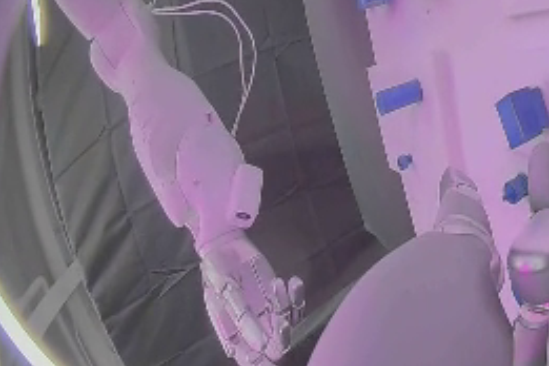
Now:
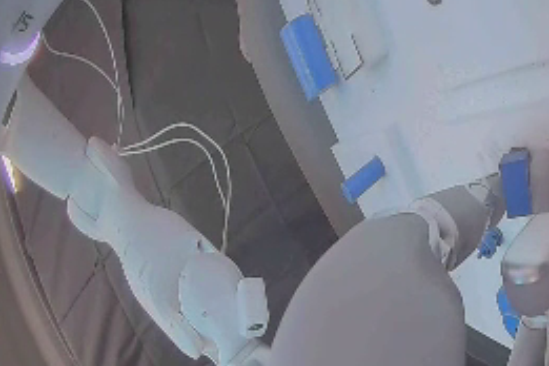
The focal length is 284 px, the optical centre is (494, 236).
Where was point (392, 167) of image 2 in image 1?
[431, 93]
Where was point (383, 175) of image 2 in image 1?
[419, 100]
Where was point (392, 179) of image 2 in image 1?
[427, 107]
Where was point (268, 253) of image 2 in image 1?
[273, 172]
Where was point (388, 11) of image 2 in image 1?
out of view
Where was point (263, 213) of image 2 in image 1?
[278, 131]
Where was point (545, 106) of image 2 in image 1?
out of view
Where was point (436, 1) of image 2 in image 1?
out of view
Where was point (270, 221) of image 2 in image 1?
[282, 141]
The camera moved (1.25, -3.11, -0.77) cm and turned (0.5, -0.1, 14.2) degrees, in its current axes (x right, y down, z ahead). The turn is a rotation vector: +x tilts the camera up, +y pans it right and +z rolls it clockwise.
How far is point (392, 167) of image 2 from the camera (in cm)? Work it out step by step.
In image 1: (431, 93)
Lens distortion: too large to triangulate
Depth ~ 22.5 cm
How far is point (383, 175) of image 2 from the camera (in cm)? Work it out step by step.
In image 1: (419, 100)
Lens distortion: too large to triangulate
Depth ~ 23.8 cm
